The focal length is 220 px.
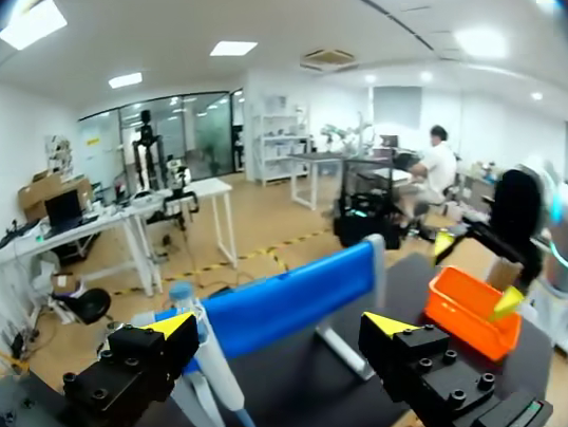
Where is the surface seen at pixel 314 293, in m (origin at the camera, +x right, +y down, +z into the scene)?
(0.033, 0.085, 0.229)

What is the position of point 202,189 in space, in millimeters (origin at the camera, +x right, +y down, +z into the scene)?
(-654, -199, 1717)

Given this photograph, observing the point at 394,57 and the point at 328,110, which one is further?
the point at 328,110

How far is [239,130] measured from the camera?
5.512 metres

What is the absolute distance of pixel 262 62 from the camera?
12.256 feet

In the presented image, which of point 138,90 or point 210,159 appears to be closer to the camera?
point 138,90

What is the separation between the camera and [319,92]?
15.979ft

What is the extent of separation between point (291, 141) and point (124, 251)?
386.2cm

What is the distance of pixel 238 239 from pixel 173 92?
4328 mm

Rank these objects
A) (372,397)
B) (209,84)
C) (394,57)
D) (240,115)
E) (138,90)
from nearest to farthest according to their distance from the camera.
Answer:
(372,397) → (394,57) → (138,90) → (209,84) → (240,115)

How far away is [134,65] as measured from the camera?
2.434m

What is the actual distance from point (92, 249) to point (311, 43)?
4.392 m

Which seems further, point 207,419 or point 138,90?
point 138,90

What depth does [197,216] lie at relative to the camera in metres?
3.173

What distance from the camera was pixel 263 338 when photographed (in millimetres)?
203

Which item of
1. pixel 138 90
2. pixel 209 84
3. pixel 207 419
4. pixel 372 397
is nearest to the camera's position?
pixel 207 419

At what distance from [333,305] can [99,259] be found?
292.5 cm

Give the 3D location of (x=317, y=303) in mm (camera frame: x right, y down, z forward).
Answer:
(37, 99, 232)

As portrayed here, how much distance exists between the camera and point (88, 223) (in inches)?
45.42

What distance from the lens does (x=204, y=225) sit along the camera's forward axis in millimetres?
2860

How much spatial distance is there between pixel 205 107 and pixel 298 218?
4.010m

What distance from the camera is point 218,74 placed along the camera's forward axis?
422.7 cm

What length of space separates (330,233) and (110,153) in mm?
5158
